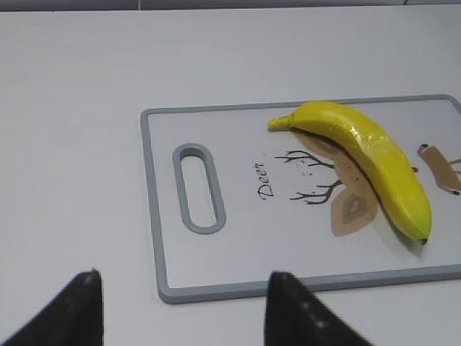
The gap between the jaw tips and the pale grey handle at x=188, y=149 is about 14.6 in.
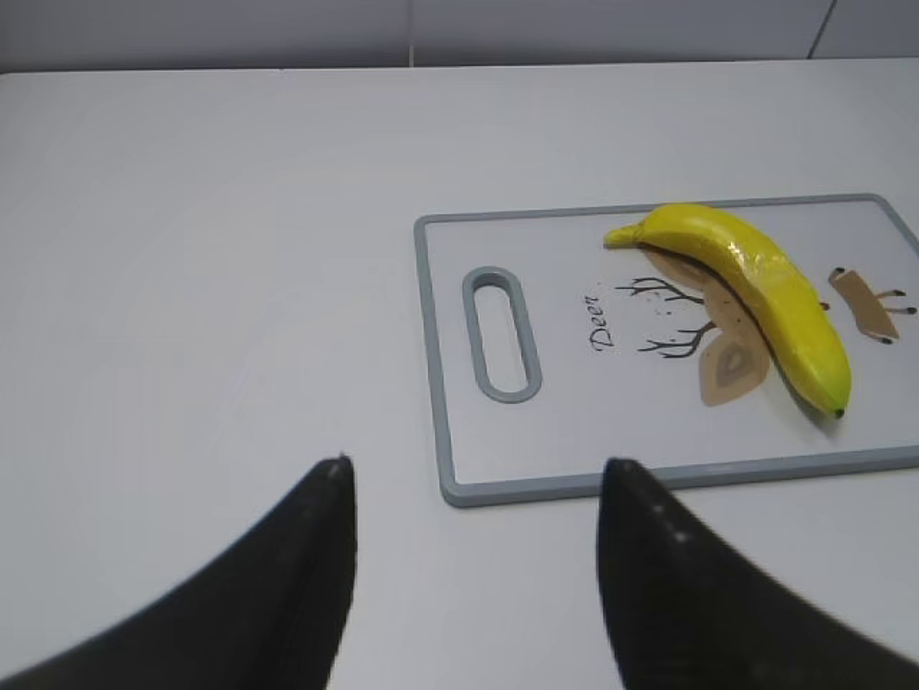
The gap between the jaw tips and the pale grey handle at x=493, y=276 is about 14.6 in.
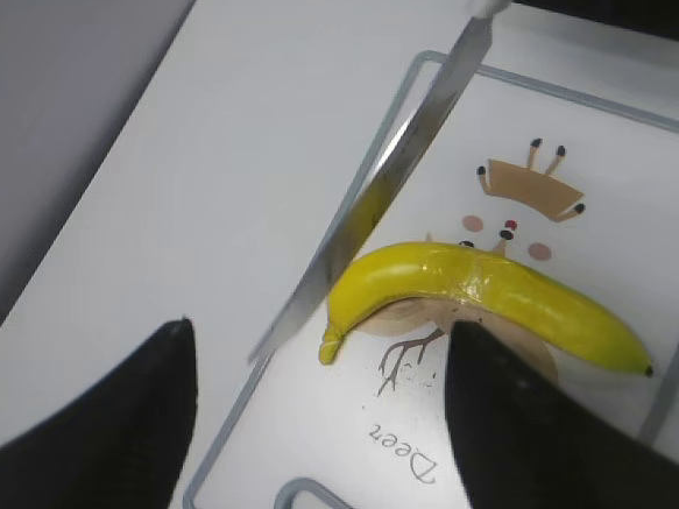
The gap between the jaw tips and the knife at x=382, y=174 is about 11.5 in.
